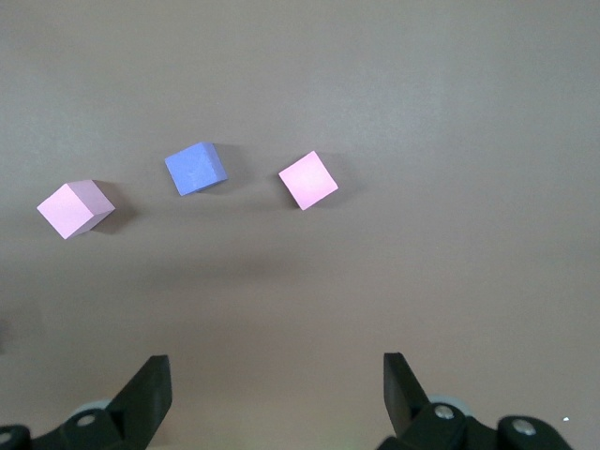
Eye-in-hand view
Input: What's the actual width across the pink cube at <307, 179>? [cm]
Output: 5.8
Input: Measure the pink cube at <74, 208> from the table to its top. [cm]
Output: 6.3
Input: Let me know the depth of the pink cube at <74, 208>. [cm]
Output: 51.8
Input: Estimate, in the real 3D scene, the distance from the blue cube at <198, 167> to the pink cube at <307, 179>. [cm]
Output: 15.3
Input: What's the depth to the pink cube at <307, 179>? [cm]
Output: 50.4
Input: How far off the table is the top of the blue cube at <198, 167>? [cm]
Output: 6.1
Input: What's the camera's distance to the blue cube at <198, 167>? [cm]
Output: 50.4
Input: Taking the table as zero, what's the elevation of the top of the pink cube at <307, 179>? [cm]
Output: 6.0
